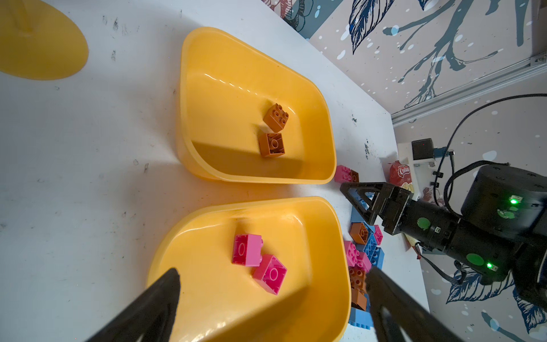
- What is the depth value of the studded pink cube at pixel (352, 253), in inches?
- Looks like 14.4 in.
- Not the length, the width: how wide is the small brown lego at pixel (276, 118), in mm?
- Roughly 36 mm.
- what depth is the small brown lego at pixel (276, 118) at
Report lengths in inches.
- The camera is 12.2 in from the small brown lego at pixel (276, 118).
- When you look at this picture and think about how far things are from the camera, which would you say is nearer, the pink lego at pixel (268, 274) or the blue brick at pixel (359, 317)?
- Looks like the pink lego.
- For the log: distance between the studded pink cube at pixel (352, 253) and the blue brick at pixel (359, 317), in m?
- Approximately 0.094 m.
